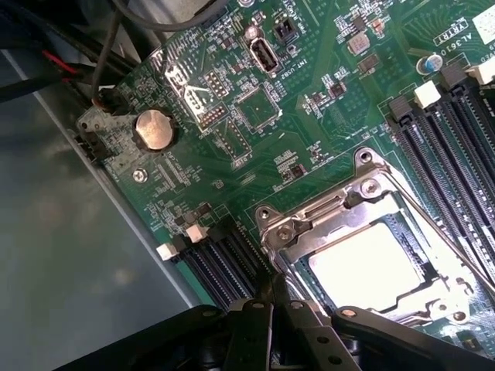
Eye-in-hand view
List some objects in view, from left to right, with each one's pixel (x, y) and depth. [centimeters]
black cable: [117, 17]; 12.6 cm
silver screw: [140, 175]; 16.6 cm
black cable: [167, 27]; 11.1 cm
green motherboard: [272, 103]; 14.2 cm
silver screw: [285, 233]; 15.3 cm
silver screw: [348, 313]; 10.1 cm
silver screw: [370, 188]; 13.8 cm
blue capacitor: [433, 62]; 11.8 cm
black RAM slot: [457, 227]; 13.9 cm

